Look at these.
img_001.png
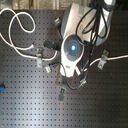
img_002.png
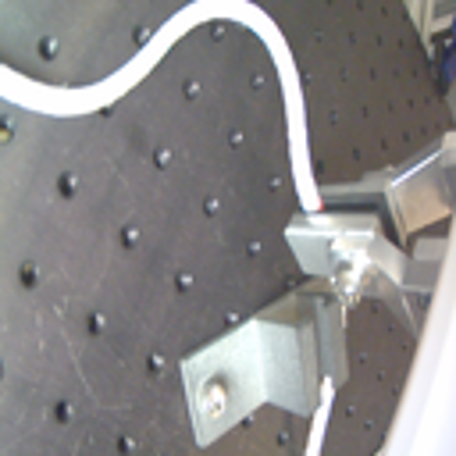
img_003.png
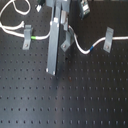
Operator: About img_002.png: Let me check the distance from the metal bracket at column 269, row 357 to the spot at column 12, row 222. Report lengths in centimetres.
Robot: 10.2cm
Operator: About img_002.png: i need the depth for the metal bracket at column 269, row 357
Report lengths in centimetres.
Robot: 14.6cm
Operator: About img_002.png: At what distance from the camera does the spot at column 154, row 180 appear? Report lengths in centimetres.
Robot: 12.6cm
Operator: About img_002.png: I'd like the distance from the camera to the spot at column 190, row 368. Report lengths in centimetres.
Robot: 13.1cm
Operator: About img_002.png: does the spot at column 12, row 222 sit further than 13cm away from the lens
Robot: no
